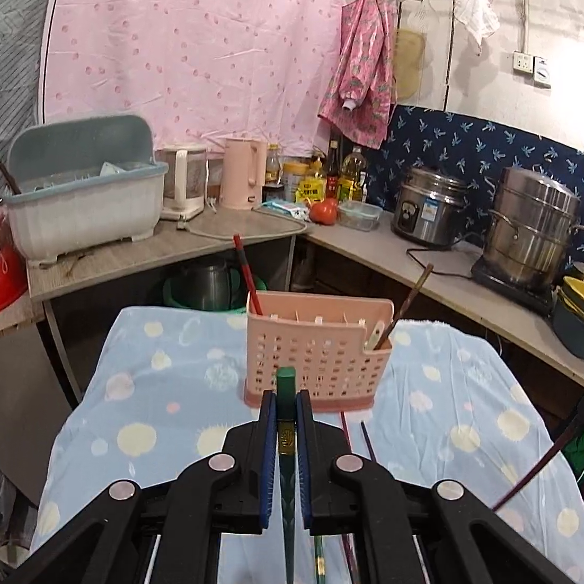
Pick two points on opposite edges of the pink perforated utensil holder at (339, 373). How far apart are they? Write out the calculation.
True span: about 18.2 cm
Opposite edges: (247, 348), (389, 358)
Span in the image = sqrt((389 - 247)^2 + (358 - 348)^2) = 142 px
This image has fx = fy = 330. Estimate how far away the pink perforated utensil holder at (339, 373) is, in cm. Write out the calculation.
Depth = focal length * true span / span in the image = 330 * 18.2 / 142 = 42.3 cm
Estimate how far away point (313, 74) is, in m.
1.146
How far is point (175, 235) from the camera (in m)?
0.803
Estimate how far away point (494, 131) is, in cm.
91.6
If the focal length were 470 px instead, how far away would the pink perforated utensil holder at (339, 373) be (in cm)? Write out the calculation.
Depth = focal length * true span / span in the image = 470 * 18.2 / 142 = 60.2 cm
